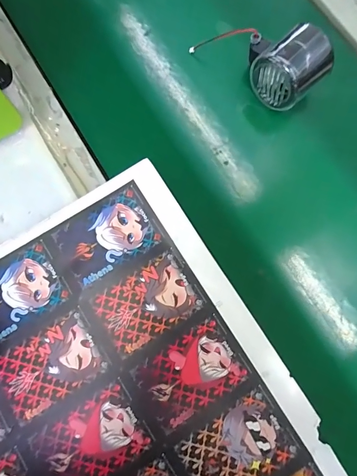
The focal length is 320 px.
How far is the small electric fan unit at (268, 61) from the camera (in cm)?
30.7
